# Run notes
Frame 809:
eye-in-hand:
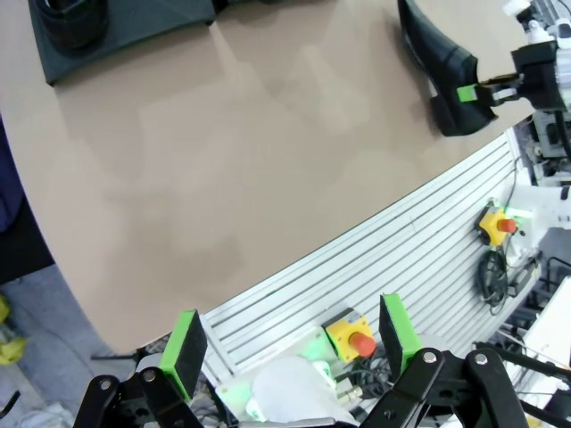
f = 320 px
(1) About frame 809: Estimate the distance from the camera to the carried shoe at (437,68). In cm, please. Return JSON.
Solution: {"result_cm": 44.4}
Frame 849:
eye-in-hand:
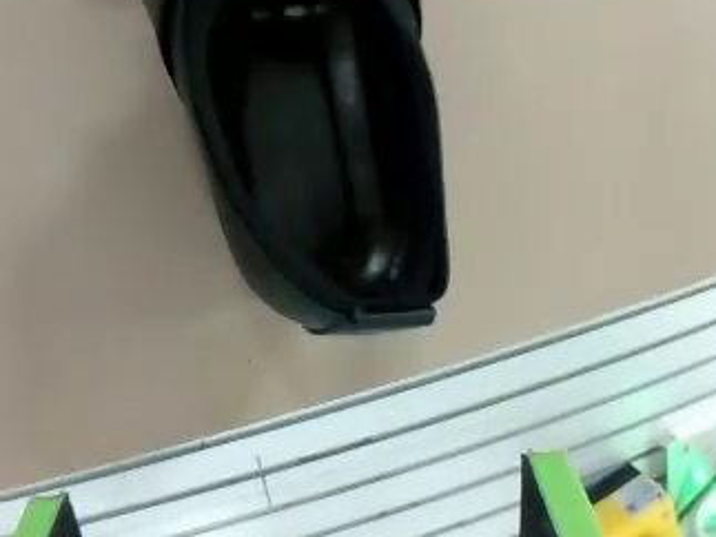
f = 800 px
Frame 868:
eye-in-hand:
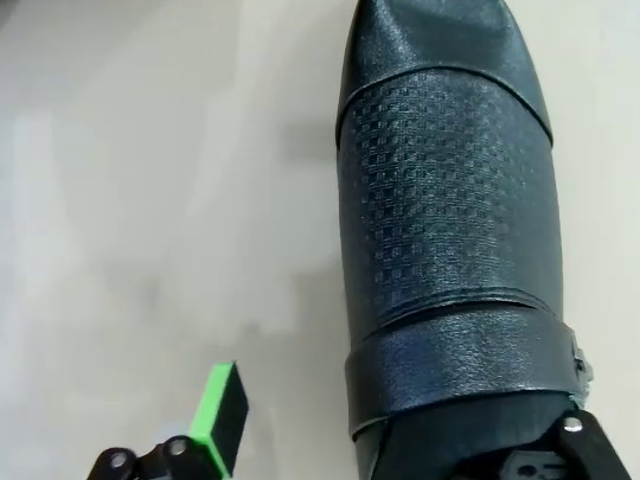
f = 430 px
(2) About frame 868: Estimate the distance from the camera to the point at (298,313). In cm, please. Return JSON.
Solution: {"result_cm": 18.2}
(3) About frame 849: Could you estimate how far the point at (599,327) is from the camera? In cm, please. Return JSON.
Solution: {"result_cm": 53.5}
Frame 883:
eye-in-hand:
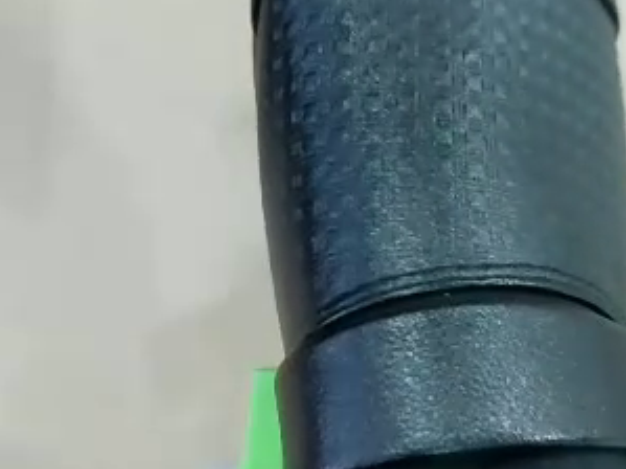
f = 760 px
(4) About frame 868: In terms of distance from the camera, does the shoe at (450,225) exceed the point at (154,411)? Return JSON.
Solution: {"result": false}
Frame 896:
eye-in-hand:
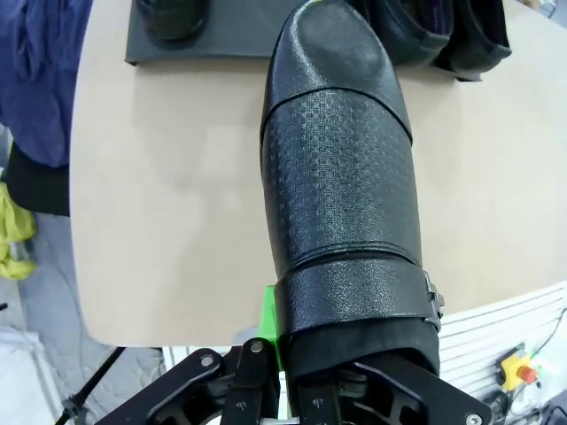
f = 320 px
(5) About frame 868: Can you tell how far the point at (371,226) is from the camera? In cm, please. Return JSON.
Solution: {"result_cm": 11.9}
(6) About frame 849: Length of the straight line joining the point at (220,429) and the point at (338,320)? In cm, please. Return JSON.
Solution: {"result_cm": 12.3}
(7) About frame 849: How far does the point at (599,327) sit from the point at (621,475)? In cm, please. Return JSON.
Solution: {"result_cm": 12.4}
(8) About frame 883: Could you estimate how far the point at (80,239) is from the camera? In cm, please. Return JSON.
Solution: {"result_cm": 30.2}
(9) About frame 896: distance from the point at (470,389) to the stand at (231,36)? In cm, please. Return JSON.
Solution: {"result_cm": 84.3}
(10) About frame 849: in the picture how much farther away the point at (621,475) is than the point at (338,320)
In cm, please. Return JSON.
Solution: {"result_cm": 33.9}
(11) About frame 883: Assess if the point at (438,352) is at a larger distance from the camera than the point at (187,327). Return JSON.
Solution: {"result": false}
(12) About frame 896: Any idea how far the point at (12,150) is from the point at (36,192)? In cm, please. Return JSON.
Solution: {"result_cm": 16.0}
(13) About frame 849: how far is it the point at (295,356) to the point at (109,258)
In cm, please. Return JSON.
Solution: {"result_cm": 8.6}
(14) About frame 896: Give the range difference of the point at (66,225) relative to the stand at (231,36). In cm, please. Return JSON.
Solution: {"result_cm": 90.5}
